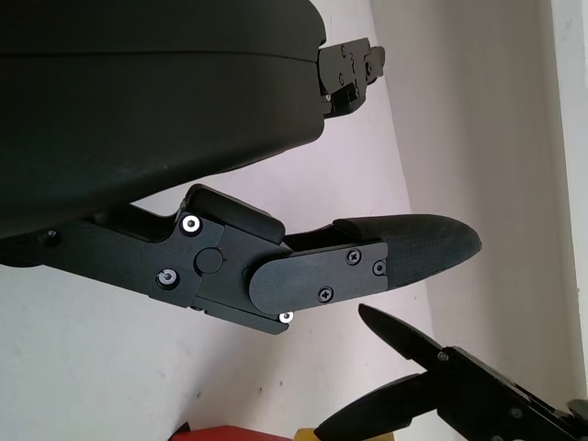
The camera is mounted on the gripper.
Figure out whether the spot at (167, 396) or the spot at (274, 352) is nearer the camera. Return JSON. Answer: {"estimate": "spot at (167, 396)"}
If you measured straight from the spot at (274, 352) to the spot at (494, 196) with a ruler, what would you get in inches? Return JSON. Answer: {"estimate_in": 16}
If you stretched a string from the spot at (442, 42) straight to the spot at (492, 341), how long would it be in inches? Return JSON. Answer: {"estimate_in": 18}
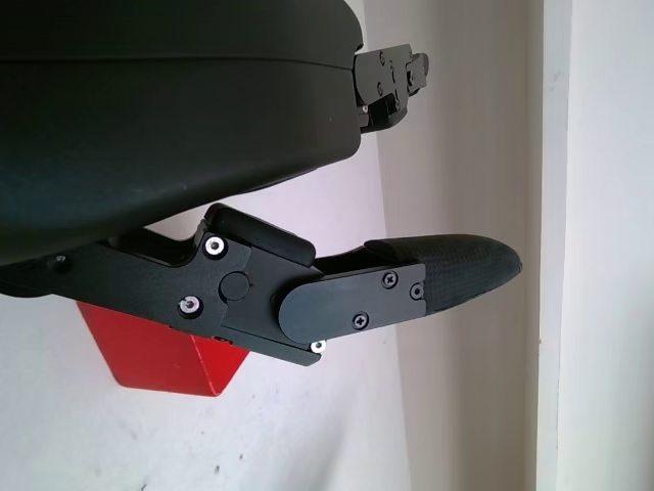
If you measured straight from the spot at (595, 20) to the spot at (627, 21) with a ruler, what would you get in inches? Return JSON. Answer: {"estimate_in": 1}
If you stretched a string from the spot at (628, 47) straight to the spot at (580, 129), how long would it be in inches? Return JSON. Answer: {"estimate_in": 3}
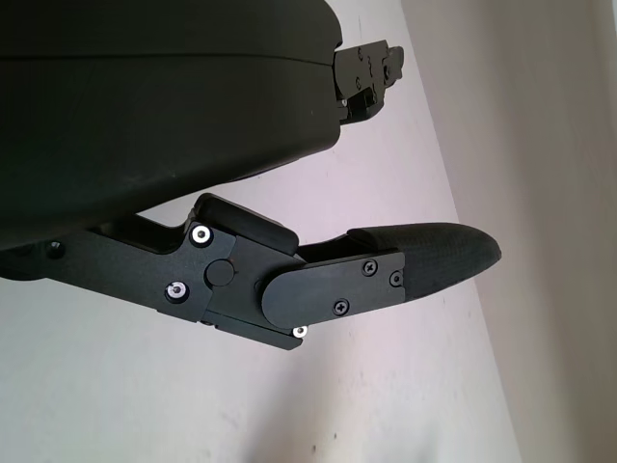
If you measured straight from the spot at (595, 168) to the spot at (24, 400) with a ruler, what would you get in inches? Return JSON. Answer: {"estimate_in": 21}
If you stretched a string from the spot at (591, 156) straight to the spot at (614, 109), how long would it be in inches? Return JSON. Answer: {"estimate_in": 2}
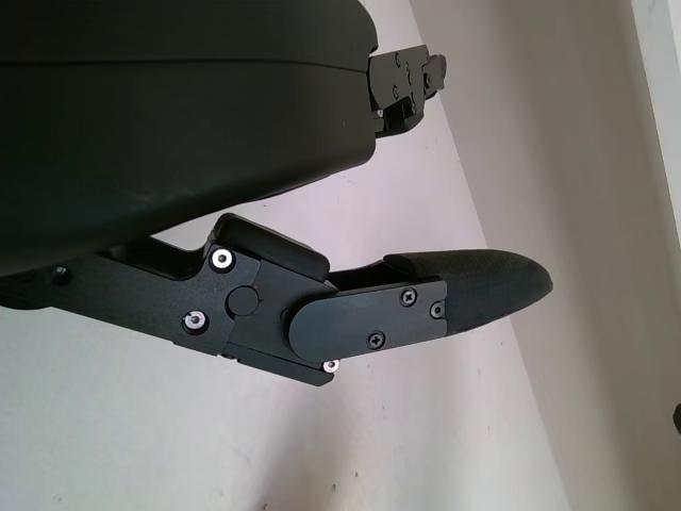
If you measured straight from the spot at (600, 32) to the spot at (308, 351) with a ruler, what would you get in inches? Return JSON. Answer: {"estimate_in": 19}
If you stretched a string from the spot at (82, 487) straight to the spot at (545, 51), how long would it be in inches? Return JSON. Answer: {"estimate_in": 21}
